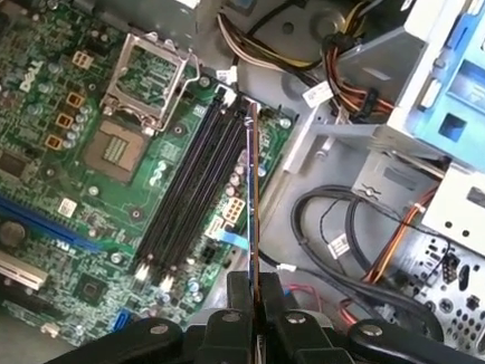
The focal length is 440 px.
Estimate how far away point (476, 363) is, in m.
0.091
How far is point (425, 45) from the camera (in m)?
0.209
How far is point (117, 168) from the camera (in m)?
0.348
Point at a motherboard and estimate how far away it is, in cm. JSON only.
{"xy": [84, 209], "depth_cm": 35.1}
